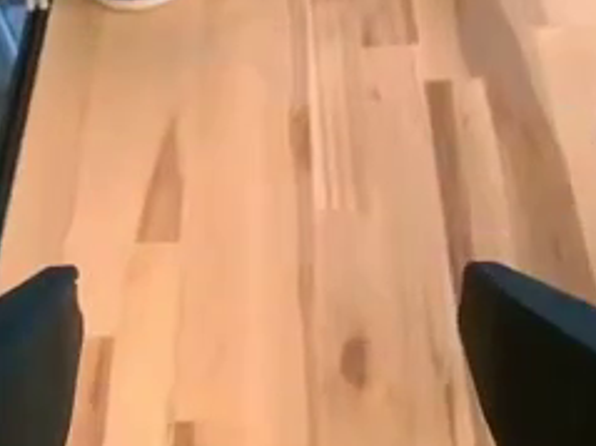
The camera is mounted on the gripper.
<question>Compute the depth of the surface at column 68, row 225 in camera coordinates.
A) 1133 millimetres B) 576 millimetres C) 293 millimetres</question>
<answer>B) 576 millimetres</answer>
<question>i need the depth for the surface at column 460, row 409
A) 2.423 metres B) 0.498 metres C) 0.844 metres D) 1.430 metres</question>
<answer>B) 0.498 metres</answer>
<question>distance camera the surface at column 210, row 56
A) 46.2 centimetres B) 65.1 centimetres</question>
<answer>B) 65.1 centimetres</answer>
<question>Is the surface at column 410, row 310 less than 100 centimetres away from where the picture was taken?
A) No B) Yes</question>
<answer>B) Yes</answer>
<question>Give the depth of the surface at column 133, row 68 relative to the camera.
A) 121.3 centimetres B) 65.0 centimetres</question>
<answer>B) 65.0 centimetres</answer>
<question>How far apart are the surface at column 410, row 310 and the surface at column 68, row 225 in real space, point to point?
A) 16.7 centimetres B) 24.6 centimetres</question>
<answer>B) 24.6 centimetres</answer>
